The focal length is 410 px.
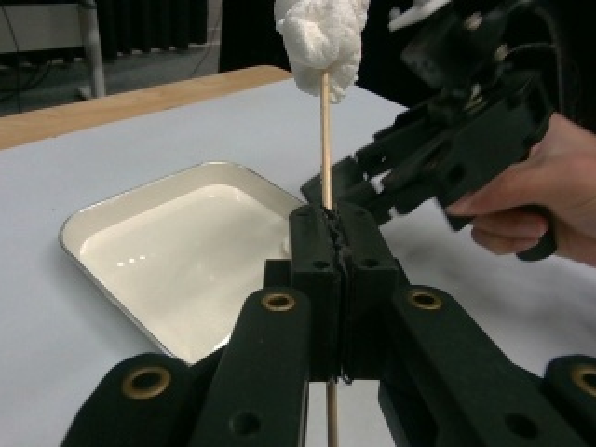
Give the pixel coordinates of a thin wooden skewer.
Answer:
[325,140]

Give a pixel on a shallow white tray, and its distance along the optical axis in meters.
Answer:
(108, 224), 0.267 meters

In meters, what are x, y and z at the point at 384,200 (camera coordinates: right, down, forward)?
(0.043, -0.012, 0.203)

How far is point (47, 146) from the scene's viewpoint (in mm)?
333

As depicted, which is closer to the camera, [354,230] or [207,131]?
[354,230]

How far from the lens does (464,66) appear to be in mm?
204

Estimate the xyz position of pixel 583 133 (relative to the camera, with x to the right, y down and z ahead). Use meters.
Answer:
(0.147, -0.047, 0.210)

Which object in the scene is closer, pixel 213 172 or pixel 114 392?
pixel 114 392

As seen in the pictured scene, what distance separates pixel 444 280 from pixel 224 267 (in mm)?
156

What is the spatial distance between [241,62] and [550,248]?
125.8 centimetres

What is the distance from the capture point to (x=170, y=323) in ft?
0.72

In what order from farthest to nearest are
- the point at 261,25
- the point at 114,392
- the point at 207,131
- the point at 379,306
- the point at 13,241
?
the point at 261,25 → the point at 207,131 → the point at 13,241 → the point at 379,306 → the point at 114,392

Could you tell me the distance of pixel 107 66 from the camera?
6.568 ft

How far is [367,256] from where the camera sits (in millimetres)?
83

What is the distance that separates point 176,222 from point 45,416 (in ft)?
0.47

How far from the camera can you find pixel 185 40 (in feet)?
7.66

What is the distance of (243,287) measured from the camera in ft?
0.82

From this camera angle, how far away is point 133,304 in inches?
8.87

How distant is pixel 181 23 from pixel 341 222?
252.8 cm
